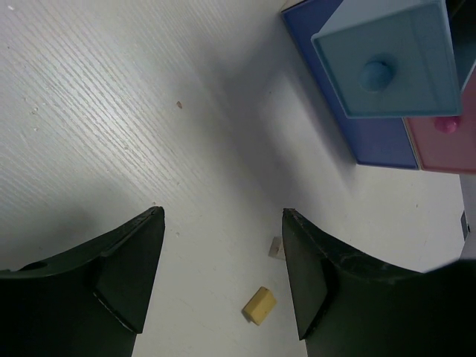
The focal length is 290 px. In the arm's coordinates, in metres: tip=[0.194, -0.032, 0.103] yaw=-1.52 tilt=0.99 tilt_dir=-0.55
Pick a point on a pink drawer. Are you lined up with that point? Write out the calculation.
Pink drawer: pixel (448, 152)
Going straight down, the gripper lands at: (144, 192)
Offset right in the picture ≈ 0.273 m
Offset up in the picture ≈ 0.029 m
Picture right, in the arm's axes = (cos(yaw), sin(yaw)) = (cos(-1.52), sin(-1.52)) = (0.051, -0.999)
Picture up, in the arm's axes = (-sin(yaw), cos(yaw)) = (0.999, 0.051)
Move = offset right · picture right + offset up · picture up = 0.273 · (0.051, -0.999) + 0.029 · (0.999, 0.051) = (0.043, -0.271) m
Goal = tip + move = (0.194, -0.032) + (0.043, -0.271) = (0.237, -0.303) m
Length of the move = √(0.043² + (-0.271)²) = 0.274 m
Lined up (within 0.02 m)? 0.274 ≥ 0.02, so no
